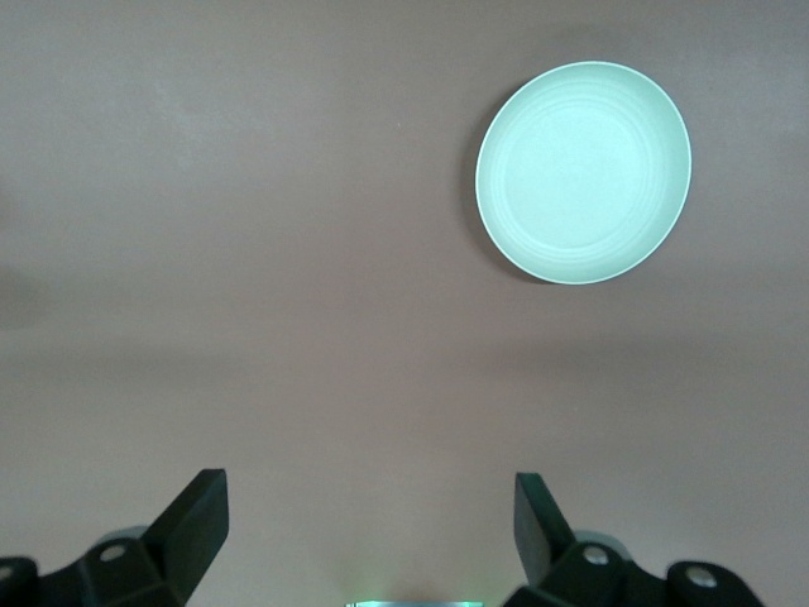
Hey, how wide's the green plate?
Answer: 22.5 cm.
